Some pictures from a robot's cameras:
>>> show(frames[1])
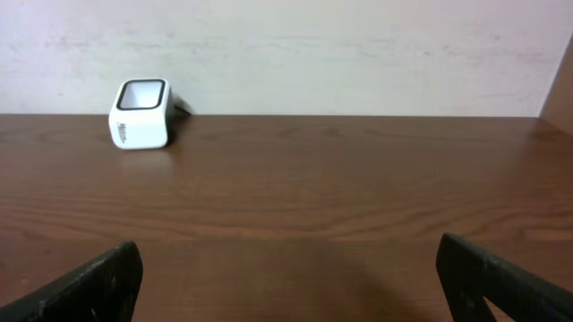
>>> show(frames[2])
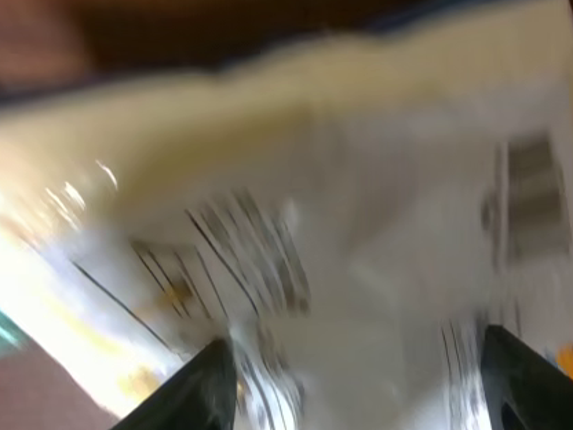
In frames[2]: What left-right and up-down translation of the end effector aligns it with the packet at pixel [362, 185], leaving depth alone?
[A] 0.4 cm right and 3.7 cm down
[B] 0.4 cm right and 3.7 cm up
B
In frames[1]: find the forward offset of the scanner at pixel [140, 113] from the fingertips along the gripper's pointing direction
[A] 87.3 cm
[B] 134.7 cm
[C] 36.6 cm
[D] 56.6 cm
C
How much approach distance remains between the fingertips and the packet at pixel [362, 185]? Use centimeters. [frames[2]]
1.6 cm
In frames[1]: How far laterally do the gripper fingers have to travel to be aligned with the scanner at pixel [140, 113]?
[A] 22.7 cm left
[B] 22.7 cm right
A
